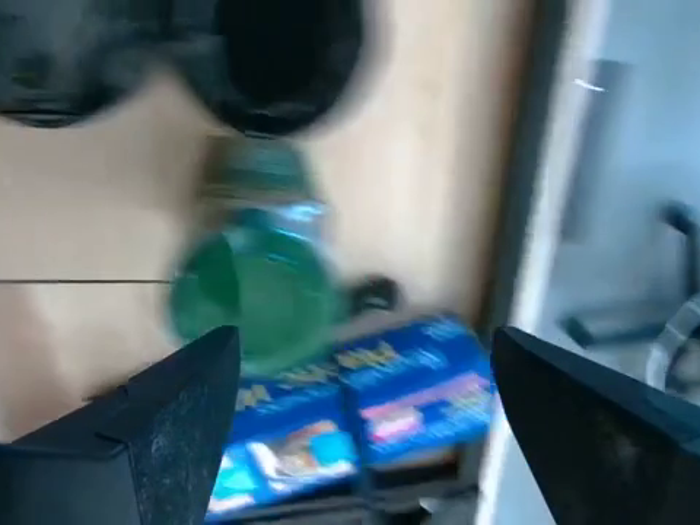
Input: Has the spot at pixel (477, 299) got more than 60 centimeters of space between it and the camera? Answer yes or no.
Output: No
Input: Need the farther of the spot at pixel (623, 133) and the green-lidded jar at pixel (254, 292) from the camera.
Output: The spot at pixel (623, 133)
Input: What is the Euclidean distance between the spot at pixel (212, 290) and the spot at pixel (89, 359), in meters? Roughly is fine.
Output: 0.22 meters
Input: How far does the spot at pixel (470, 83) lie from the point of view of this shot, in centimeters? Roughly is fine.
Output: 25 centimeters
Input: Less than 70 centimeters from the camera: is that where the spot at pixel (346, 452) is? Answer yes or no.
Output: Yes
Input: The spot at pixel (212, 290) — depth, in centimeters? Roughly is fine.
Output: 11 centimeters
